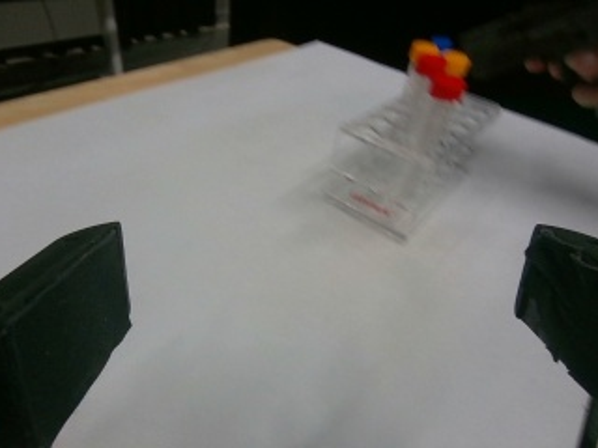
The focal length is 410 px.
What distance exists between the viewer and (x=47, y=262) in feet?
0.22

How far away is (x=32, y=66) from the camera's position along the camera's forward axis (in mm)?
1855

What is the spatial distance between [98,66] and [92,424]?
84.91 inches

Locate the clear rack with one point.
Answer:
[412,157]

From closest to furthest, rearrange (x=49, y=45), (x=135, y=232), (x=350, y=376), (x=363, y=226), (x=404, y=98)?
(x=350, y=376) < (x=135, y=232) < (x=363, y=226) < (x=404, y=98) < (x=49, y=45)

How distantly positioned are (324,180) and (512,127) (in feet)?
0.98

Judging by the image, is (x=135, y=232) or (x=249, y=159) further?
(x=249, y=159)

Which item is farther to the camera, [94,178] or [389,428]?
[94,178]

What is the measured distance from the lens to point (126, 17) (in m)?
2.12

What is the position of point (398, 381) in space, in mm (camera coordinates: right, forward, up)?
(57, 234, -91)

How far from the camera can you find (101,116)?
0.42 meters

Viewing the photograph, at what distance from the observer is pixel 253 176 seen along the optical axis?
1.215 feet

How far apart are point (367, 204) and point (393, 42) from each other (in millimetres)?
903

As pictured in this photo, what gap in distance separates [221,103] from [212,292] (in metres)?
0.28

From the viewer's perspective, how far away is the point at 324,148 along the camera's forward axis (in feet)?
1.40

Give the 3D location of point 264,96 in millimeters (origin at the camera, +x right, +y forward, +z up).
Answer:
(-43, 506, 160)

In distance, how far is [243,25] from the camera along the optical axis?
1.48m

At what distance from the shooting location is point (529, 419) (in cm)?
22.7
